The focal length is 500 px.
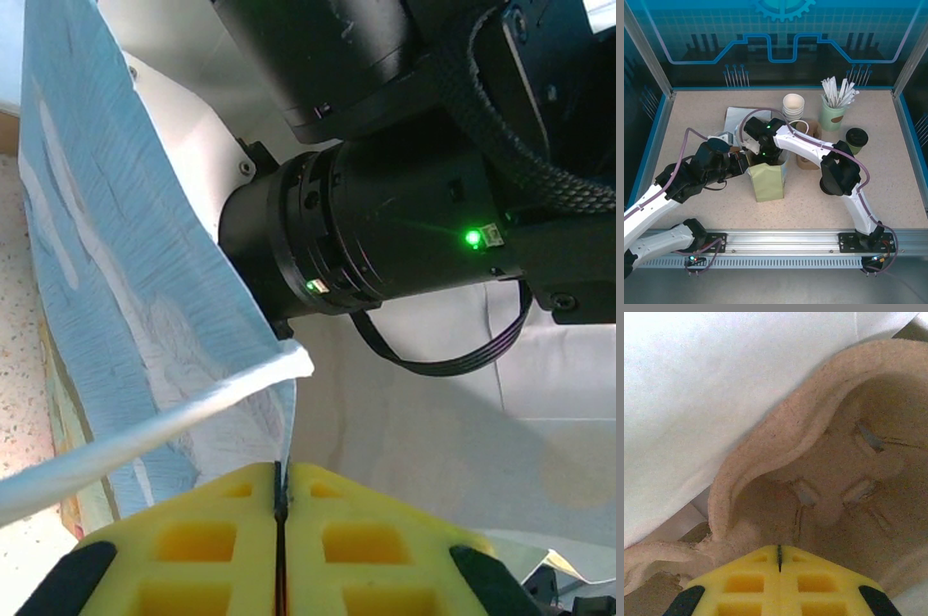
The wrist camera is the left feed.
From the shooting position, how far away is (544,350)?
0.593ft

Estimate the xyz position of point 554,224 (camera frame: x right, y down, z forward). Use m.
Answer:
(0.047, -0.016, 0.099)

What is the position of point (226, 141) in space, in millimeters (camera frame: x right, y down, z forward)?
(-32, -64, 191)

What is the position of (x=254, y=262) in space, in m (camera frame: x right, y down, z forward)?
(-0.019, -0.016, 0.174)

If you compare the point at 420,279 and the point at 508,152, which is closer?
the point at 508,152

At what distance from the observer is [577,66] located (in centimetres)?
11.9

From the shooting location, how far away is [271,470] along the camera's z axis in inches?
3.30

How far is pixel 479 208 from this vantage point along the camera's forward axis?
125mm

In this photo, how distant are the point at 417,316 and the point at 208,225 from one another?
3.47 inches

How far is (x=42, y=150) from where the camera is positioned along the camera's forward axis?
15.5 cm

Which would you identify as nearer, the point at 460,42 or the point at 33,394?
the point at 460,42

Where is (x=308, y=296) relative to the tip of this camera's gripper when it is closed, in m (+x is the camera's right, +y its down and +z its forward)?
(0.005, -0.038, 0.078)

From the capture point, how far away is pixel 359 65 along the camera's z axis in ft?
0.37

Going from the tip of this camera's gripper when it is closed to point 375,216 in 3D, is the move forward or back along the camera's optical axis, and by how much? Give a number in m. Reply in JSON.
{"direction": "forward", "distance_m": 0.050}

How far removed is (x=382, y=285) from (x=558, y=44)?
0.245ft

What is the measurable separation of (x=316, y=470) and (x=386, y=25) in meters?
0.09

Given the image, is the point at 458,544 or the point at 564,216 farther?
the point at 564,216

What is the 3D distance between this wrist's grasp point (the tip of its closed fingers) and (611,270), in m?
0.07

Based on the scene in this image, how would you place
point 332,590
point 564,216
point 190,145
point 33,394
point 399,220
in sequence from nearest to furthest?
point 332,590 → point 564,216 → point 399,220 → point 190,145 → point 33,394

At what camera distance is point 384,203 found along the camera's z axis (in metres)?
0.14

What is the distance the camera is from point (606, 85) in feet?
0.40

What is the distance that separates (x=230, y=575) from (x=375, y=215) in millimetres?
107

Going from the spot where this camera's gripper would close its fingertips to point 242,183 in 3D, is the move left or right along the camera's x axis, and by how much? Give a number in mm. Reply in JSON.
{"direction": "left", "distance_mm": 21}

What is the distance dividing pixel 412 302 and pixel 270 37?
4.57 inches

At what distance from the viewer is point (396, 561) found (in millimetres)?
66

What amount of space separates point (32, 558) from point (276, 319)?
21.2 centimetres

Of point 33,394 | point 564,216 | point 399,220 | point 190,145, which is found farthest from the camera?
point 33,394
